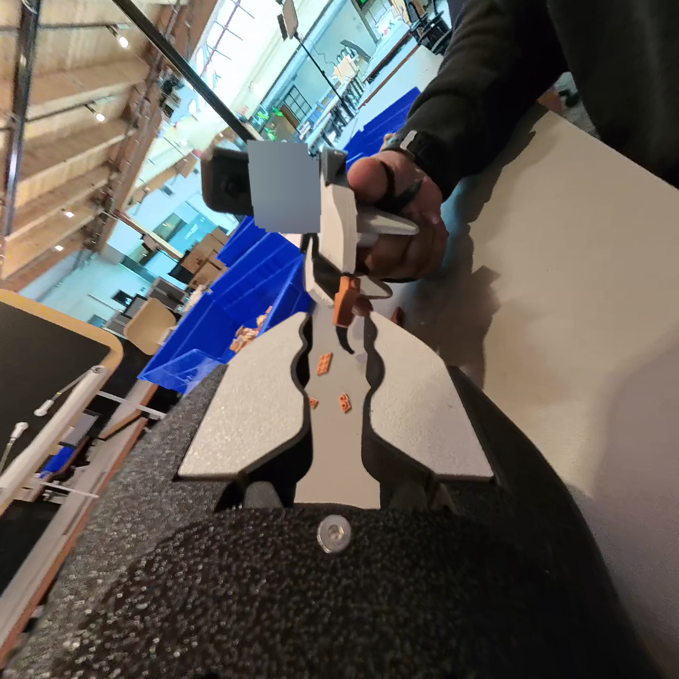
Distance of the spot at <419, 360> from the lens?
Close to 9.6 centimetres.
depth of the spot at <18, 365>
Somewhere near 44.7 centimetres.
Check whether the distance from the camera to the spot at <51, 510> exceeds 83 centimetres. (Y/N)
Y
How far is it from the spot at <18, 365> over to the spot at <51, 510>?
It comes to 222.9 centimetres.
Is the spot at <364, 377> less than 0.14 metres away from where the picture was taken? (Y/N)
N
